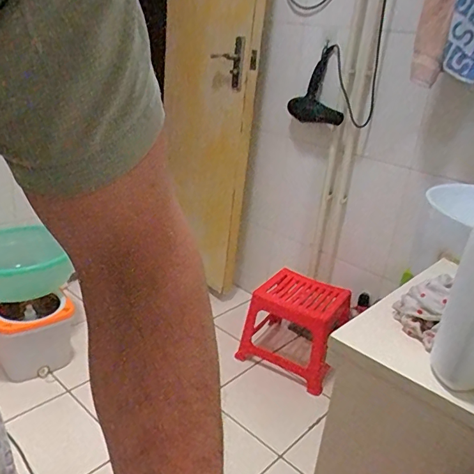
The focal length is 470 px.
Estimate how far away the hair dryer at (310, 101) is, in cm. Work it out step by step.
Opposite edges: (333, 45), (333, 125)
Actual size ≈ 28.8 cm
Size in the image = 125 - 45 = 80 px
Distance from the camera = focal length * actual size / size in the image = 470 * 28.8 / 80 = 169.2 cm
